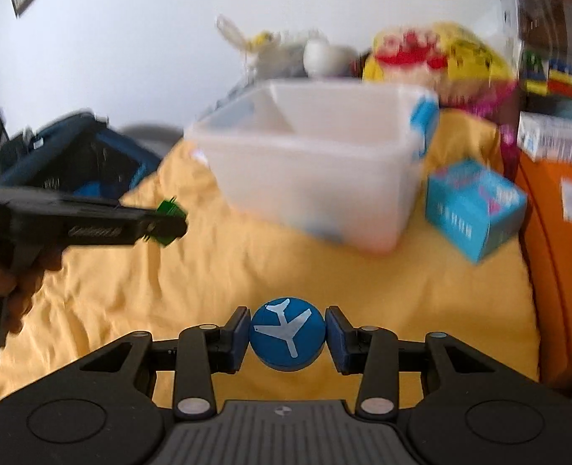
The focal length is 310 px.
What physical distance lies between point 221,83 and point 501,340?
895 mm

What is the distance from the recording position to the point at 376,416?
53 mm

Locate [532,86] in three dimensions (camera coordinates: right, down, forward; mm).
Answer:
(351, -212, 305)

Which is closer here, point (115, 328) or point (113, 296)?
point (115, 328)

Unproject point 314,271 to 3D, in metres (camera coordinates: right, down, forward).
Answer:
(0.031, 0.041, 0.332)

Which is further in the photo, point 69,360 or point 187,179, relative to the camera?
point 187,179

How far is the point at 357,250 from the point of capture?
13.53 inches

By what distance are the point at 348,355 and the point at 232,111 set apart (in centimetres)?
39.7

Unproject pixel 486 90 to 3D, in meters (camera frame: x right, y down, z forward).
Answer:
(0.301, -0.216, 0.364)

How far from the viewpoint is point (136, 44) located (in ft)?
2.672

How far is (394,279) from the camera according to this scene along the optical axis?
11.87 inches

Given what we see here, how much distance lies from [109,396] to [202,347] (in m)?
0.033

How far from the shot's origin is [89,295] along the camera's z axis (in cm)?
35.3

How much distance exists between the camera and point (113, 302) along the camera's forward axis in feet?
1.097

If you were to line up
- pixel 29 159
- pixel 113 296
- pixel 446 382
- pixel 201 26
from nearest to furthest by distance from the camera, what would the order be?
pixel 446 382, pixel 113 296, pixel 29 159, pixel 201 26

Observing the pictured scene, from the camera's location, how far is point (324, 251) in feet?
1.157

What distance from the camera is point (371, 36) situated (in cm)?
59.0

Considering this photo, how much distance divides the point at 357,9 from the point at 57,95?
4.613ft

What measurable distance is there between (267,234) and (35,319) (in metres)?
0.356

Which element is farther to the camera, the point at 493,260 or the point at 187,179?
the point at 187,179

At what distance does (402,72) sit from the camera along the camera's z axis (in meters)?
0.399

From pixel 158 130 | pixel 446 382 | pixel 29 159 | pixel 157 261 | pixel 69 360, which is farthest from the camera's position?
pixel 158 130

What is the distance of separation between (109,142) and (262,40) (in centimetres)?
50.2
